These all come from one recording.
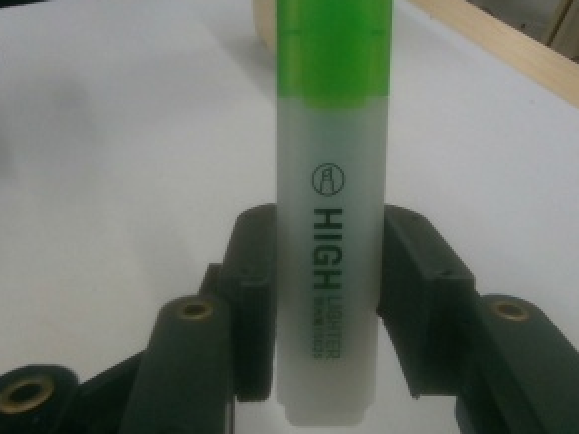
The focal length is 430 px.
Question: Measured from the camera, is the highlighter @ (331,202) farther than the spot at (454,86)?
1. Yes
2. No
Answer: 2

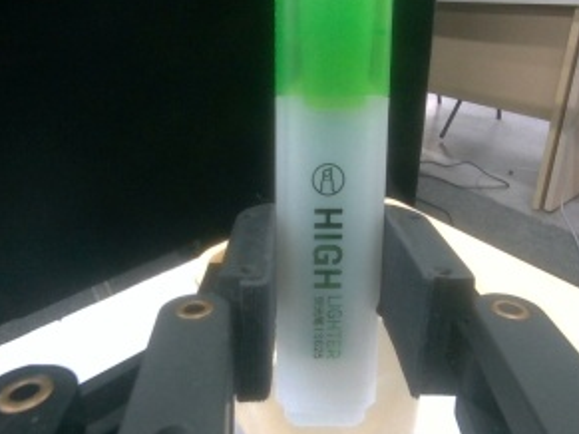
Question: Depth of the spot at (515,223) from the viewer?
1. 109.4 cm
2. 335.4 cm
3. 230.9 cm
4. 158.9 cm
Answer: 4

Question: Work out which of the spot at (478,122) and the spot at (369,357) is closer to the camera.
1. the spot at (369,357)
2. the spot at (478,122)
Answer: 1

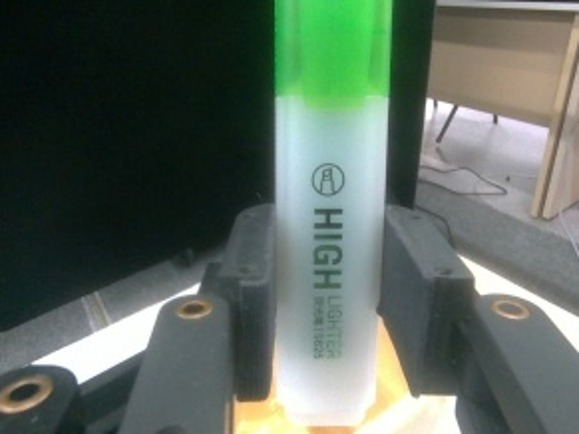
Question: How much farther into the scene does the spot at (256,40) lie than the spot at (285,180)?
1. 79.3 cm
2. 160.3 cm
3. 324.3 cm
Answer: 1

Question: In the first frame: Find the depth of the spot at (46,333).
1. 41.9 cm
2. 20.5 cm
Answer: 2

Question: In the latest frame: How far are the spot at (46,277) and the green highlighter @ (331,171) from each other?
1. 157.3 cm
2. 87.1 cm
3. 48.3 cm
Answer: 2

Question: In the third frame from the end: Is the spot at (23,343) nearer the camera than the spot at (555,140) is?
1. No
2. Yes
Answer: 2

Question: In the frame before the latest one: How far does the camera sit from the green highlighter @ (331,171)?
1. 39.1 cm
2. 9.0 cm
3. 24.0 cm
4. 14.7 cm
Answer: 2

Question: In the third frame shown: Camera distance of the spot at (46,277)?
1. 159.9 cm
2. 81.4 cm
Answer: 2

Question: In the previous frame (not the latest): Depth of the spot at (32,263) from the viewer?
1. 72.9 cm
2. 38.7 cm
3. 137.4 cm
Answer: 1

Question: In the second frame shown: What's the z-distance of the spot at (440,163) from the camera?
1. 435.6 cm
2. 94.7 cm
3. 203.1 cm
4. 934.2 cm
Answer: 3

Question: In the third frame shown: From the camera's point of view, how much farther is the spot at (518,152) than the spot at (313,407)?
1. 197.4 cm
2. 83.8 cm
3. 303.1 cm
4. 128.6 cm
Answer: 1

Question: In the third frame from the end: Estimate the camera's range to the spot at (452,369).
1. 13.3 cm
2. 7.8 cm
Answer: 2

